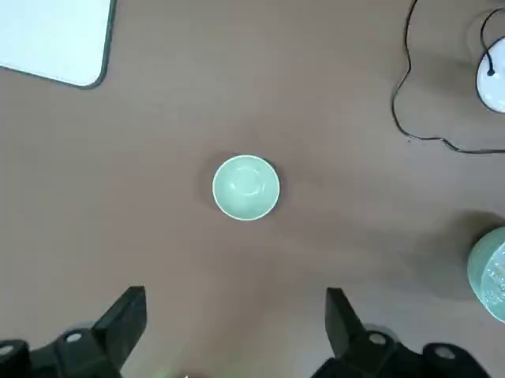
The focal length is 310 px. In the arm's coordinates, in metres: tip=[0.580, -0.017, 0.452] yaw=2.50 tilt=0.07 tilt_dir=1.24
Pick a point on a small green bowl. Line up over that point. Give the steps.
Small green bowl: pixel (246, 186)
Where the gripper would land: (248, 176)
Error right in the image ≈ -0.005 m
Error up in the image ≈ -0.020 m
Image right, in the arm's axes = (cos(yaw), sin(yaw)) = (cos(2.50), sin(2.50)) = (-0.801, 0.598)
Image up, in the arm's axes = (-sin(yaw), cos(yaw)) = (-0.598, -0.801)
Move = error right × image right + error up × image up = -0.005 × (-0.801, 0.598) + (-0.020) × (-0.598, -0.801) = (0.016, 0.013) m
Target = tip + move = (0.580, -0.017) + (0.016, 0.013) = (0.596, -0.004) m
Distance to move = √(0.016² + 0.013²) = 0.021 m
Lined up to begin with (within 0.02 m)? 0.021 ≥ 0.02, so no
